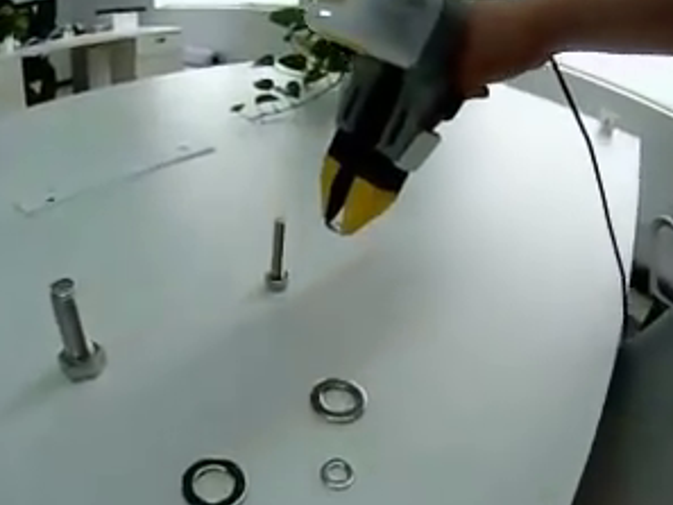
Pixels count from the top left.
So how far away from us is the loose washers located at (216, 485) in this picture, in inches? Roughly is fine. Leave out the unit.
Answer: 9
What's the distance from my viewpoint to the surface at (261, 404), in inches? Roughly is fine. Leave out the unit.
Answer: 11
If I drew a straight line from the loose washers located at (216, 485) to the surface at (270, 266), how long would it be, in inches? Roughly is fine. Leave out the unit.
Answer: 8
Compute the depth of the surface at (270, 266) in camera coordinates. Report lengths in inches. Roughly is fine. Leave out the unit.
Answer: 15
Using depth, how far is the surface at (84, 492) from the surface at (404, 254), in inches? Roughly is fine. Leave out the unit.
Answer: 14
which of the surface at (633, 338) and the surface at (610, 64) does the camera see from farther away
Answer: surface at (610, 64)
